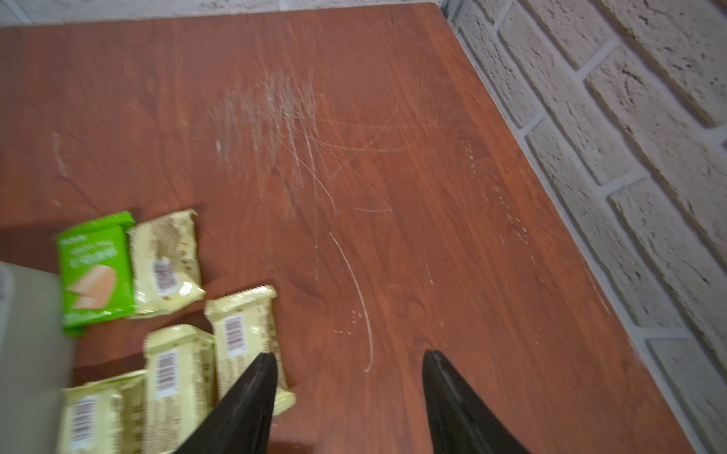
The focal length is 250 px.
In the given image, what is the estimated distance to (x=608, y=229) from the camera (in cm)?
28.8

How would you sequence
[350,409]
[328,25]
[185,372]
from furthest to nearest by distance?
[328,25] → [350,409] → [185,372]

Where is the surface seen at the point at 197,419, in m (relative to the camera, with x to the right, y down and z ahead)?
(-0.104, 0.122, 0.170)

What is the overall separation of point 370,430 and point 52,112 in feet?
1.366

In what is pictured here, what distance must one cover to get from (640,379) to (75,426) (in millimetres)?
471

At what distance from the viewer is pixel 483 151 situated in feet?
1.059

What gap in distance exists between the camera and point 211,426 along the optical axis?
63 mm

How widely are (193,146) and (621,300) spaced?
1.625 feet

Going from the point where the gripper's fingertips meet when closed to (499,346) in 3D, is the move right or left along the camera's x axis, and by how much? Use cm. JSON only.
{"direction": "right", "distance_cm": 13.7}

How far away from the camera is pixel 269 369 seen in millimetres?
90

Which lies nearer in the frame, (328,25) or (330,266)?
(330,266)

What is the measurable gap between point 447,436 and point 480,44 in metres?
0.507

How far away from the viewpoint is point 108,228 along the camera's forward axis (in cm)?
21.4

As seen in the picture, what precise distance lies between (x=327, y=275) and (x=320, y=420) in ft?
0.347

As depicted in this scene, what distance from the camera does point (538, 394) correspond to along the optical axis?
0.752 ft

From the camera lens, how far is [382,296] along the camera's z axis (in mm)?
237

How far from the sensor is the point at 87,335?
0.197m

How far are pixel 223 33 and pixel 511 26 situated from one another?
0.397 metres

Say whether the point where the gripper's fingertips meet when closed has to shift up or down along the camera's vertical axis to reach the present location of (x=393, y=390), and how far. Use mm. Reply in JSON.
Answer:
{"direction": "down", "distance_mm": 77}

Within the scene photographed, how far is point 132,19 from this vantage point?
0.328 metres

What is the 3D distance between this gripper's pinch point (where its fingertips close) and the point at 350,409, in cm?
13.7

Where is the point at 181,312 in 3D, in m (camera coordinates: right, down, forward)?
(-0.143, 0.068, 0.211)

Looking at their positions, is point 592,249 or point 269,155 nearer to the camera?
point 269,155

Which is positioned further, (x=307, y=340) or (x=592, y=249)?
(x=592, y=249)

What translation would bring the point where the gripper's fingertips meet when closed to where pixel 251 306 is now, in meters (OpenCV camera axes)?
(-0.083, 0.011, 0.111)

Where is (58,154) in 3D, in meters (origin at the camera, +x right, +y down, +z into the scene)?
(-0.285, -0.063, 0.245)

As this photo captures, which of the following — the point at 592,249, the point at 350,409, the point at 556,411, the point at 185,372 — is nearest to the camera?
the point at 185,372
